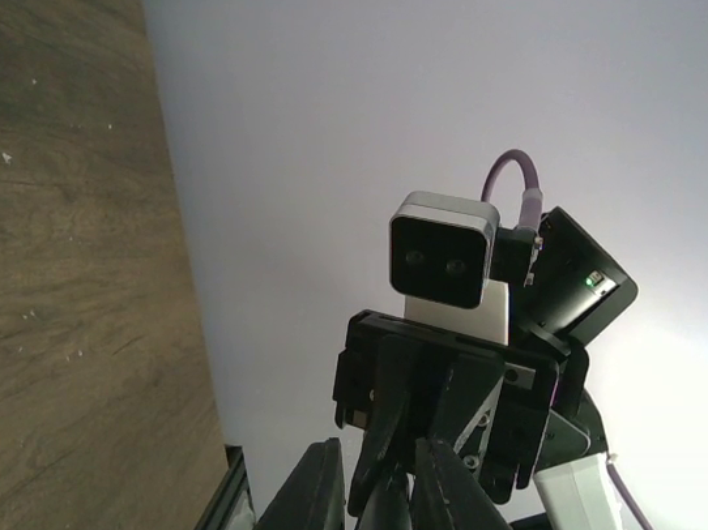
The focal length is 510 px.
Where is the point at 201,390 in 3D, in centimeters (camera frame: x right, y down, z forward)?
(-20.8, 17.3, 70.2)

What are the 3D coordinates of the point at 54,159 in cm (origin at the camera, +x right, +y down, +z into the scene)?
(-25.8, -9.0, 45.2)

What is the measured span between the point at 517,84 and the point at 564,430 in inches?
22.37

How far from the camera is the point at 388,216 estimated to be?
76.3 cm

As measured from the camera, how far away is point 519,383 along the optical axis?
23.1 cm

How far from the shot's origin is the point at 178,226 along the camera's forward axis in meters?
0.70

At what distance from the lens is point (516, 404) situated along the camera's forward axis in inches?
9.24

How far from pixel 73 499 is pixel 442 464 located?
0.44 metres

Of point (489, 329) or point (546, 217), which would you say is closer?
point (489, 329)

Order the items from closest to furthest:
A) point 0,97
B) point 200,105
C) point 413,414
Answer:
1. point 413,414
2. point 0,97
3. point 200,105

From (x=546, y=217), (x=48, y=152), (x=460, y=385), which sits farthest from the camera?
(x=48, y=152)

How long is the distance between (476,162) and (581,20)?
0.808 ft

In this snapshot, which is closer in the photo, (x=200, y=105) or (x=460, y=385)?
(x=460, y=385)

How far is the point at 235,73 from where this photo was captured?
744 mm

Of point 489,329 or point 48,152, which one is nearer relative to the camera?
point 489,329

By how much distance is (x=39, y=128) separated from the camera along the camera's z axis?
44.1cm

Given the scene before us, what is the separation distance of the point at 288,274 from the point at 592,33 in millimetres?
561

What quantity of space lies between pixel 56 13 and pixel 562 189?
65.0cm

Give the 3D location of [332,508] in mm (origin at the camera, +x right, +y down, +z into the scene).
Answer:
(-3, 33, 69)

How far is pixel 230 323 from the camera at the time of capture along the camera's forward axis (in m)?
0.78

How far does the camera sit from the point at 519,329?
0.29 m

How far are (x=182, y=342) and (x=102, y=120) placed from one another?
279mm

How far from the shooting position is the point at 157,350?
1.942 ft
